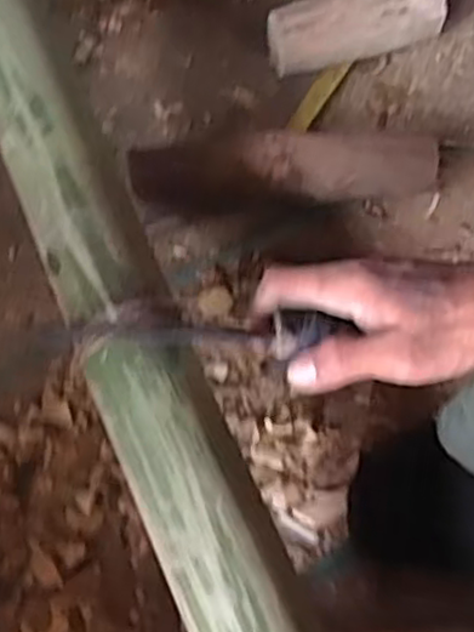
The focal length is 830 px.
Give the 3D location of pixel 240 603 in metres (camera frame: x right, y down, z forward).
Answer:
(0.002, 0.156, 0.448)

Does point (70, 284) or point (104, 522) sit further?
point (104, 522)

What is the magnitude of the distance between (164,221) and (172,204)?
16 mm

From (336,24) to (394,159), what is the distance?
0.141 m

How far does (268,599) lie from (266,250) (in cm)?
32.7

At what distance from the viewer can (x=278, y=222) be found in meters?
0.697

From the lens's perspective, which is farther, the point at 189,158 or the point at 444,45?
the point at 444,45

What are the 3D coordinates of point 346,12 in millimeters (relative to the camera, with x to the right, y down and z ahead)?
(93, -260, 726)

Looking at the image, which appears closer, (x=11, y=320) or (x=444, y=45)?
(x=11, y=320)

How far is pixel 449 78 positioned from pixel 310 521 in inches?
16.19

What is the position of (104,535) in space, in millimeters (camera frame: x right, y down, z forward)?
(-97, 161, 602)

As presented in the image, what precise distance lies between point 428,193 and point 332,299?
284mm

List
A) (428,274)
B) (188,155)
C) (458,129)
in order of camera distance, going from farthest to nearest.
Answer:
(458,129)
(188,155)
(428,274)

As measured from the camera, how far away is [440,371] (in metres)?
0.446

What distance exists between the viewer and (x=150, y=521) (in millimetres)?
489

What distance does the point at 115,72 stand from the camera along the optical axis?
0.773 meters

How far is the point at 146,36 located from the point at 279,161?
0.222 m

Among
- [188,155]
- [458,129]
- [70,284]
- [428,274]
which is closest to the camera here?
[428,274]

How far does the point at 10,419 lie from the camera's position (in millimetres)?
636

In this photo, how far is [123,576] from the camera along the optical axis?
591 millimetres

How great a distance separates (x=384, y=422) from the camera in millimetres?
638

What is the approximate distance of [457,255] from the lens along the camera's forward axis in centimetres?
69.5

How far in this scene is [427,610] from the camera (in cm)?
57.2
